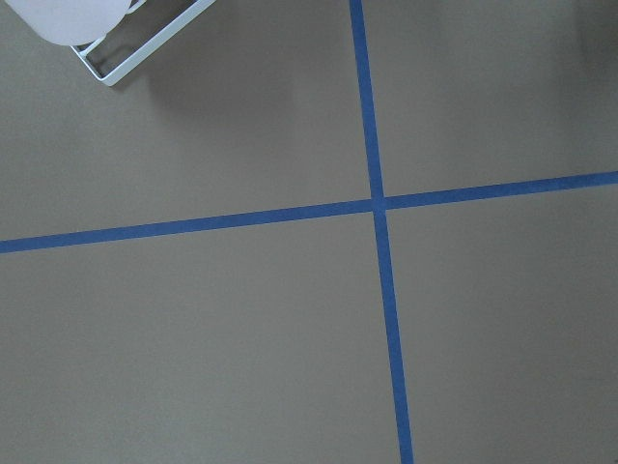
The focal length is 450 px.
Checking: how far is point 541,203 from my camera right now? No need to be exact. 14in
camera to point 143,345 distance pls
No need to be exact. 14in
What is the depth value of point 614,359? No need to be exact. 14in
